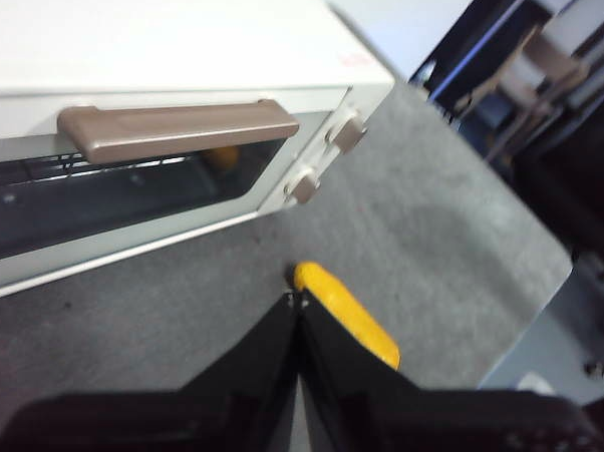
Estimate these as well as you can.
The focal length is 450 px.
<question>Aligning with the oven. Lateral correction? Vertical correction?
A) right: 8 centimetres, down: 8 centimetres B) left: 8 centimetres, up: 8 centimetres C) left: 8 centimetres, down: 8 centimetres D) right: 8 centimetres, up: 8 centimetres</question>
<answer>B</answer>
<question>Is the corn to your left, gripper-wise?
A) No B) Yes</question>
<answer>A</answer>
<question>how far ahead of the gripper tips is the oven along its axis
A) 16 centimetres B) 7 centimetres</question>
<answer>A</answer>
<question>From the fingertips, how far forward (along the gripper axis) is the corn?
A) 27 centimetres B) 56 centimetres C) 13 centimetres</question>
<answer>A</answer>
